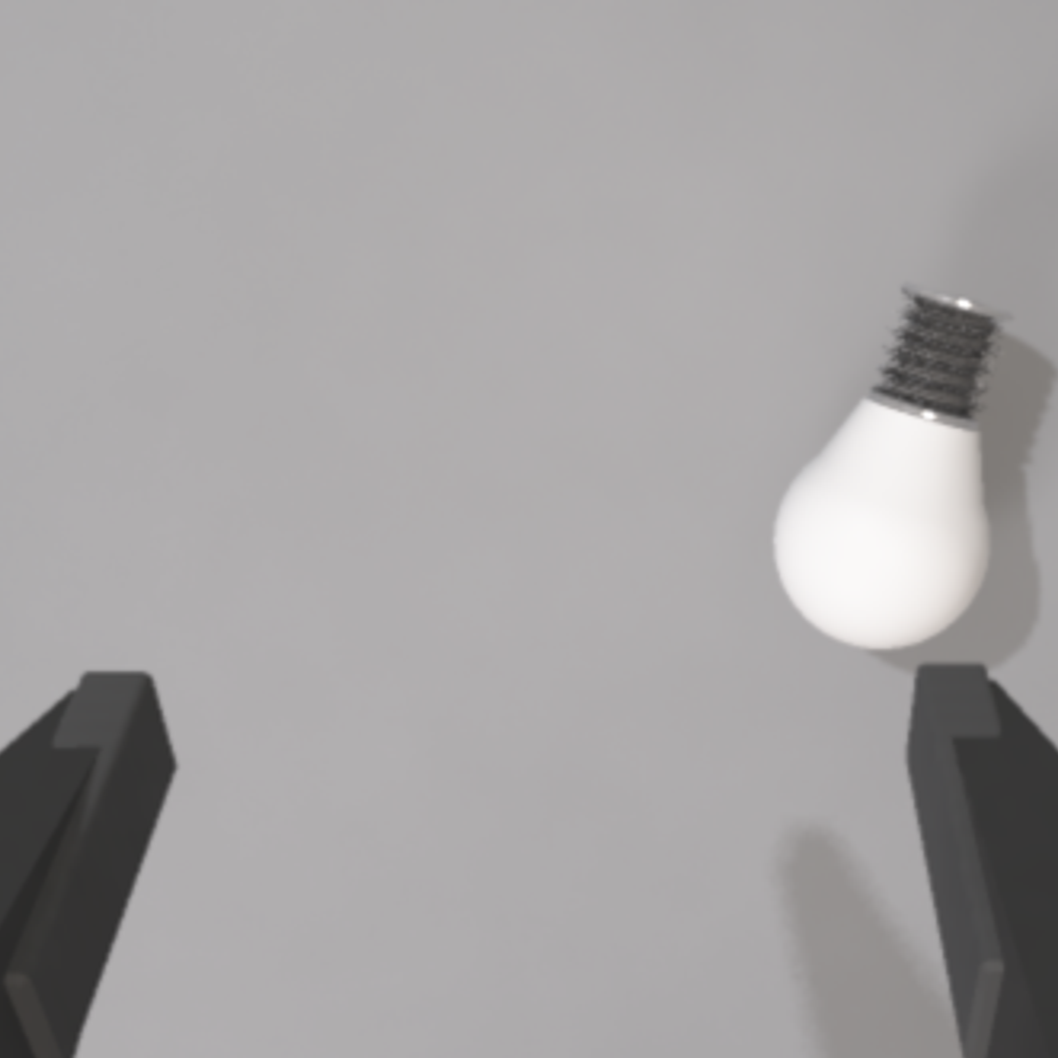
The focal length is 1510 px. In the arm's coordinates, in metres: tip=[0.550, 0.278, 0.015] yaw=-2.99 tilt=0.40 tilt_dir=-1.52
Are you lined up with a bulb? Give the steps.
Bulb: pixel (899, 490)
Going straight down, the gripper lands at: (564, 472)
Offset right in the picture ~ 0.046 m
Offset up in the picture ~ 0.002 m
Picture right, in the arm's axes = (cos(yaw), sin(yaw)) = (cos(-2.99), sin(-2.99)) = (-0.989, -0.151)
Picture up, in the arm's axes = (-sin(yaw), cos(yaw)) = (0.151, -0.989)
Move = offset right * picture right + offset up * picture up = 0.046 * (-0.989, -0.151) + 0.002 * (0.151, -0.989) = (-0.045, -0.009) m
Target = tip + move = (0.550, 0.278) + (-0.045, -0.009) = (0.505, 0.269) m
Length of the move = sqrt((-0.045)**2 + (-0.009)**2) = 0.046 m
Lined up (within 0.02 m)? 0.046 >= 0.02, so no
